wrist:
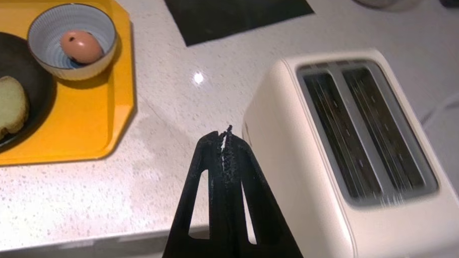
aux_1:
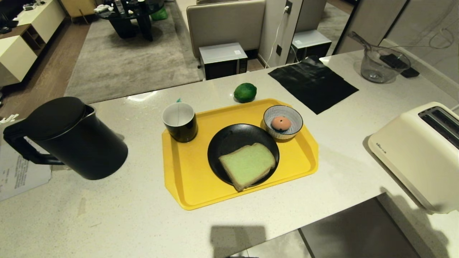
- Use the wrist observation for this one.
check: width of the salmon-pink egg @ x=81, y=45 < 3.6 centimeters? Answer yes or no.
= no
